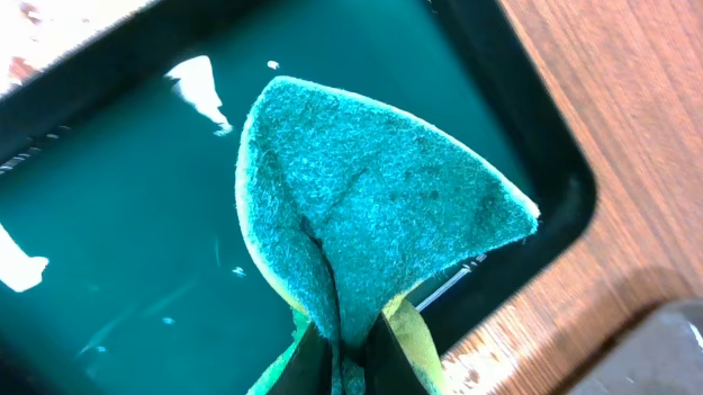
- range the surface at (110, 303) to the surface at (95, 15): 13.1 centimetres
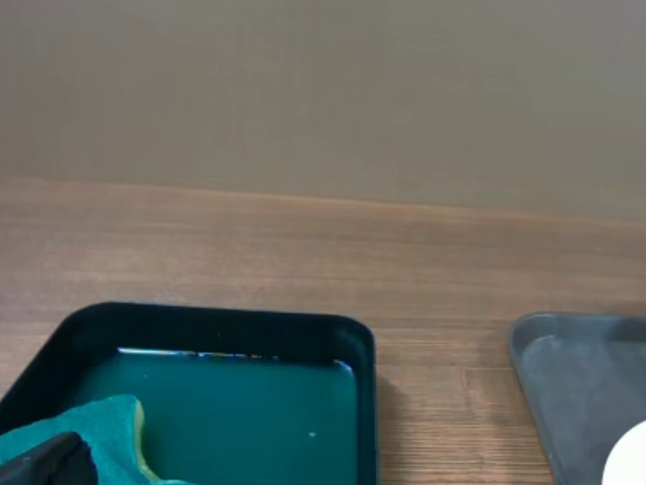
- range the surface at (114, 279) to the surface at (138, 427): 20.3 centimetres
